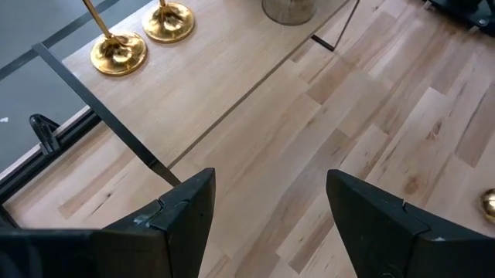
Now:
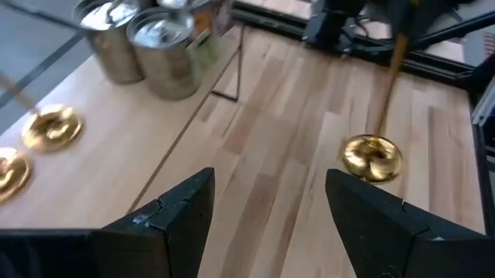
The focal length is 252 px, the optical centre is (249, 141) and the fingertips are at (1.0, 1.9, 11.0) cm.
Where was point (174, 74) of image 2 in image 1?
out of view
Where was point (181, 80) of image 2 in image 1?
[299, 2]
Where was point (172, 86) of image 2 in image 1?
[288, 4]
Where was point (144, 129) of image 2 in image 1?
[245, 48]
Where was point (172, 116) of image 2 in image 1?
[278, 41]
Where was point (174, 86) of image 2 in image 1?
[291, 6]
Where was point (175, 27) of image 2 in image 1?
out of view
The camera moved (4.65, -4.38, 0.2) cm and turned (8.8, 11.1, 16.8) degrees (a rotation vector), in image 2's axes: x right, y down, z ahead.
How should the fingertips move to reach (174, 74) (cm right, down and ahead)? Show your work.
Same point in image 1: out of view, so can't triangulate
Depth ≈ 31.3 cm
Right of the camera = (x - centre x) × depth / focal length = (174 - 249) × 31.3 / 252 = -9.3 cm
Down from the camera = (y - centre y) × depth / focal length = (74 - 141) × 31.3 / 252 = -8.3 cm
Offset = (right, down, depth) - fingertips = (-9.3, -8.3, 31.3) - (1.0, 1.9, 11.0) = (-10.3, -10.2, 20.3) cm
Is that point where the fingertips would close? no
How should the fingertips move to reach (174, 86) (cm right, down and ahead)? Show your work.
Same point in image 1: (291, 6)
Lens distortion: small
Without the rotation = (291, 6) rotated by (-8.8, -11.1, -16.8) degrees = (209, 53)
Shift in x = 209 - 174 = 35 px
Pixels from centre = 209 - 249 = -40 px
Depth = (focal length × move right - pixels from centre × move ahead) / shift = (252 × 4.65 - (-40) × 0.2) / 35 = (1171.8 - (-8)) / 35 = 1179.8 / 35 = 33.7 cm
Right of the camera = (x - centre x) × depth / focal length = (174 - 249) × 33.7 / 252 = -10.0 cm
Down from the camera = (y - centre y) × depth / focal length = (86 - 141) × 33.7 / 252 = -7.4 cm
Offset = (right, down, depth) - fingertips = (-10.0, -7.4, 33.7) - (1.0, 1.9, 11.0) = (-11.0, -9.3, 22.7) cm
Is that point where the fingertips would close? no
